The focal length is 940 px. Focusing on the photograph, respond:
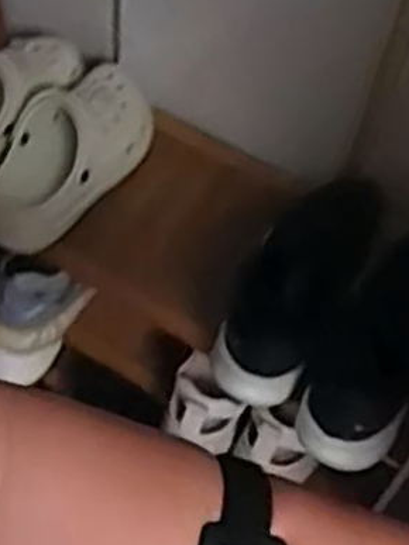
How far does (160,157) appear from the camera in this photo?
3.351 ft

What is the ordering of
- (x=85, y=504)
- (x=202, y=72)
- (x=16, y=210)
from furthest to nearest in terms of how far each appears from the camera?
(x=202, y=72), (x=16, y=210), (x=85, y=504)

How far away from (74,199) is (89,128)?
72mm

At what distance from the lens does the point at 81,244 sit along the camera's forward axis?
37.17 inches

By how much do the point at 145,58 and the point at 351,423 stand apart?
469mm

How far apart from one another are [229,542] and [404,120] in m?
0.617

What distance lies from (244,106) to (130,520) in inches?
30.36

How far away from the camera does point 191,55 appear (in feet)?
3.354

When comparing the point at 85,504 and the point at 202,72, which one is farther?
the point at 202,72

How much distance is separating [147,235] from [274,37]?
25.1 cm

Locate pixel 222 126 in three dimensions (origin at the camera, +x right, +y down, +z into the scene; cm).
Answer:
(2.0, -17.3, 110.6)

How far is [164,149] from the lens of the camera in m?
1.022

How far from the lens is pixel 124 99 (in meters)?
0.952

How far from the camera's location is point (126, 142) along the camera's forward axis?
3.084ft

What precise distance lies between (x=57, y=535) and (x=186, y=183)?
678mm

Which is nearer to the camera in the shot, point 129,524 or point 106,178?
point 129,524

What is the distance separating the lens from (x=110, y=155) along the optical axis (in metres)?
0.933

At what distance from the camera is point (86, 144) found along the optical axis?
901mm

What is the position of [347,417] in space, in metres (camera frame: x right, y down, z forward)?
(0.118, 0.120, 0.794)

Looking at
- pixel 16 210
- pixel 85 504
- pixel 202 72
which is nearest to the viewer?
pixel 85 504

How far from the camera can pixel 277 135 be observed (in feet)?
3.681

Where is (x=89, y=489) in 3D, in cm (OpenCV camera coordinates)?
(-4.5, 8.5, 37.0)
